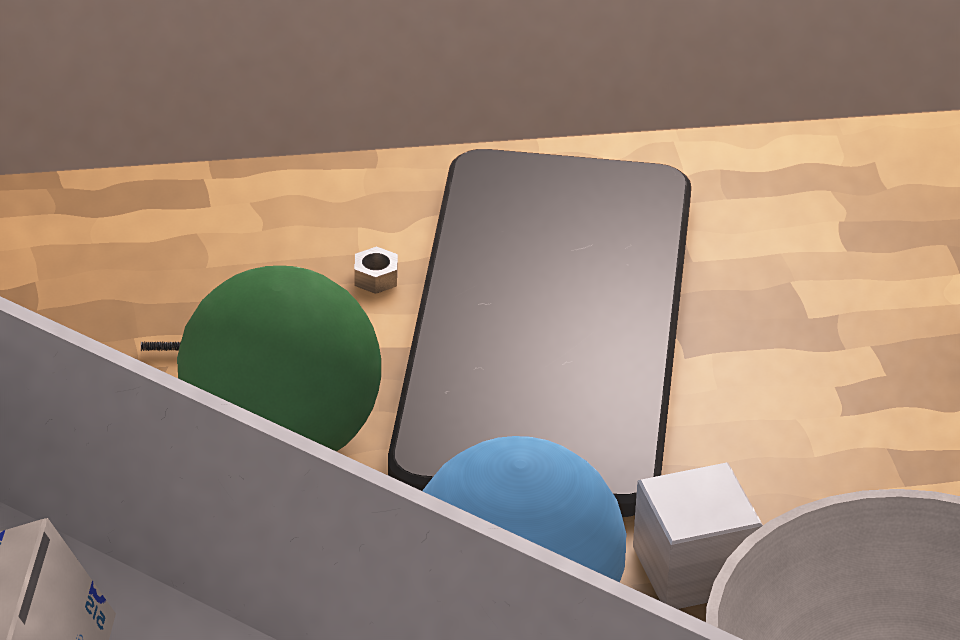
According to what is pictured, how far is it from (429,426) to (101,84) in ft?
1.524

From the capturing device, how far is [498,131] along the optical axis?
1.305 metres

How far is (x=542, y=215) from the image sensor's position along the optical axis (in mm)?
915

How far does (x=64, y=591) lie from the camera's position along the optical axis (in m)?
0.734

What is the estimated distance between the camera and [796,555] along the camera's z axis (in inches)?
30.70

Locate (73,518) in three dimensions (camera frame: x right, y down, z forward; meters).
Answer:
(-0.110, 0.054, 0.803)

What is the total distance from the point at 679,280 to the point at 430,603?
19.3 cm

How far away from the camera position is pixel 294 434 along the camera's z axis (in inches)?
28.94

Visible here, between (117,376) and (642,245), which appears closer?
(117,376)

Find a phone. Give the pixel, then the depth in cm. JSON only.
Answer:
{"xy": [548, 314], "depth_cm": 87.8}

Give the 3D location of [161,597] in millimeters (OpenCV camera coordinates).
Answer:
(-85, 74, 792)

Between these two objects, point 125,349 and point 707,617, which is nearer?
point 707,617

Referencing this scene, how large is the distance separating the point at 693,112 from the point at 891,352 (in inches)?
17.53

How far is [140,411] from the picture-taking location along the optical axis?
0.760 meters

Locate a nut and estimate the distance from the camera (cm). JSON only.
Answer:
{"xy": [377, 263], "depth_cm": 90.4}

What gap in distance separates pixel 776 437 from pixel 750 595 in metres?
0.091

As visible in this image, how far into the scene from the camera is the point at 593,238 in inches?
35.71

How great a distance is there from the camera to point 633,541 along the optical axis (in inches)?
31.96

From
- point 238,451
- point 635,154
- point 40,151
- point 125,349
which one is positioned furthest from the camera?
point 40,151
